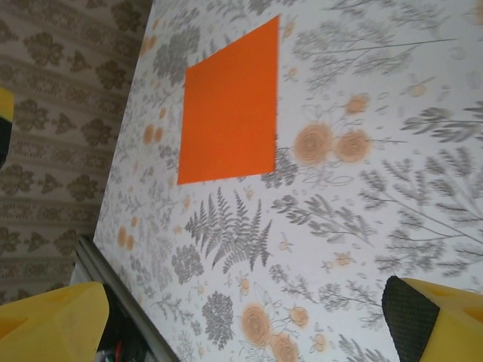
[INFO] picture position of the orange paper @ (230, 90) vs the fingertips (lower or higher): higher
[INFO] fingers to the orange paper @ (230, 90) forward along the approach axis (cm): 33.6
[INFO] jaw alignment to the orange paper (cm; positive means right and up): [-1.6, 1.4]
